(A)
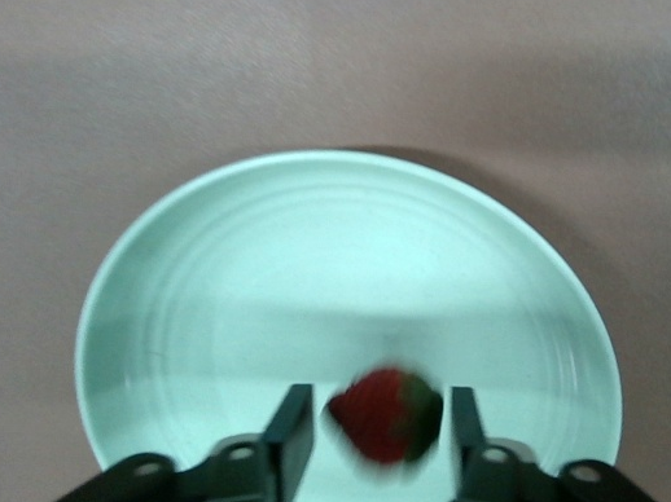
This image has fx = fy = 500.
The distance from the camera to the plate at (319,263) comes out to 18.7 cm.
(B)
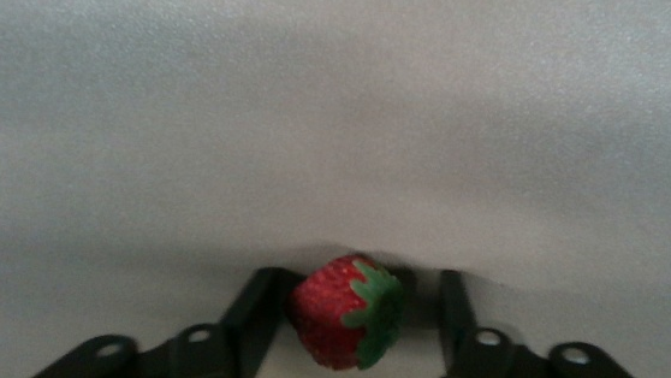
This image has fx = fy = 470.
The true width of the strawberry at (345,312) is 3.2 cm.
